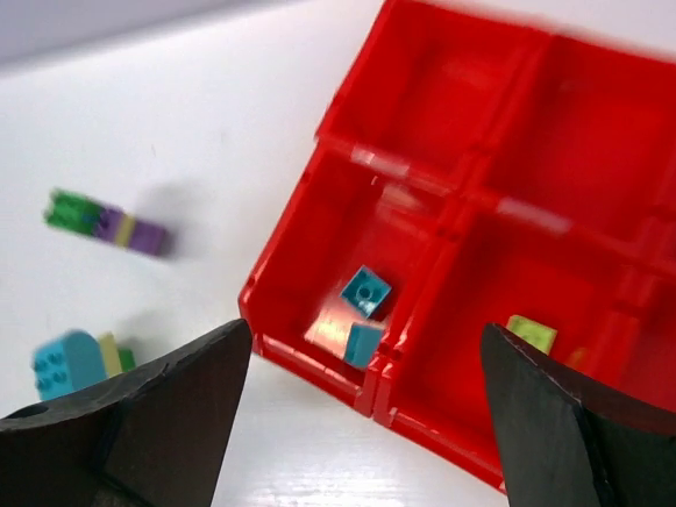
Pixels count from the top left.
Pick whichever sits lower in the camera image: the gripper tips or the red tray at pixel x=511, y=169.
The gripper tips are lower in the camera image.

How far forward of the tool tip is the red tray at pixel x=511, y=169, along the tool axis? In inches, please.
8.6 in more.

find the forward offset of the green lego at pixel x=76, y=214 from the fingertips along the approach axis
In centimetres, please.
Around 18.8 cm forward.

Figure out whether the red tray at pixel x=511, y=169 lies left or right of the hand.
Hmm, right.

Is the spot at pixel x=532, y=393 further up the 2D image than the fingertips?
No.

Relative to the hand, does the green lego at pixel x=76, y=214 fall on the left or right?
Confirmed: left.

